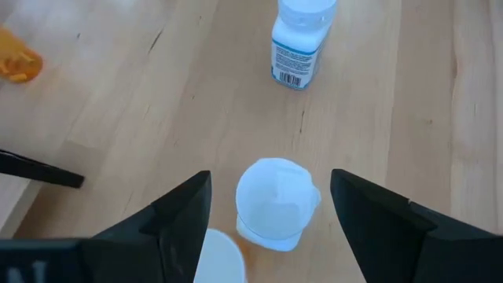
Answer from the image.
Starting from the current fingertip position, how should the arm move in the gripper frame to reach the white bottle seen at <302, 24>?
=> 2.3 cm right / 6.9 cm up / 8.8 cm forward
